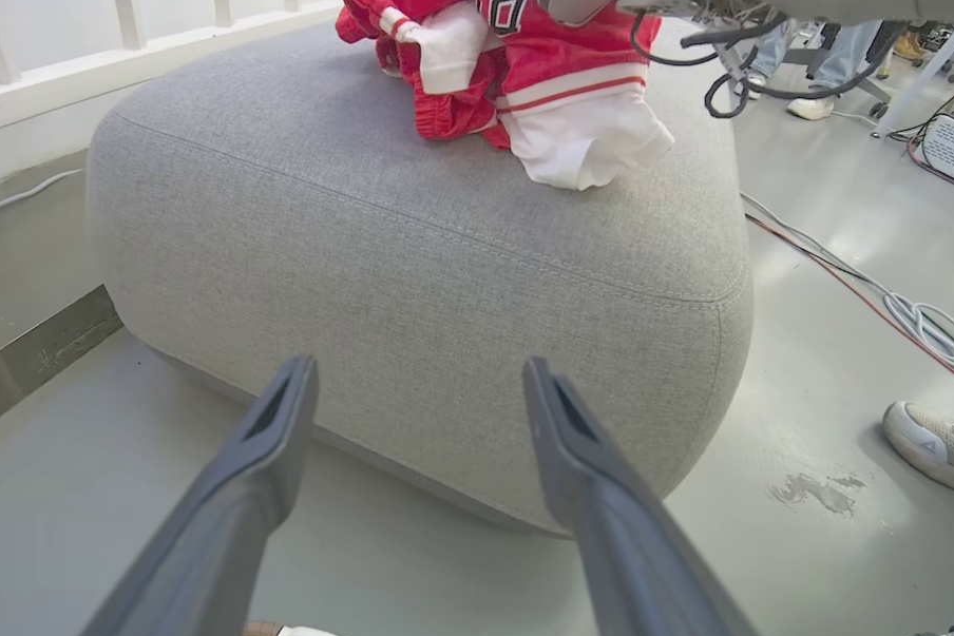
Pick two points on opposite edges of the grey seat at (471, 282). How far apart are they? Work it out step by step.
Actual span ≈ 50.0 cm
Edge pixels: (93, 241), (749, 313)
Span in the image = √((749 - 93)² + (313 - 241)²) = 660 px
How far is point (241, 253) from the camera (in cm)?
36.8
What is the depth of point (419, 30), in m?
0.308
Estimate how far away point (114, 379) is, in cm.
59.1
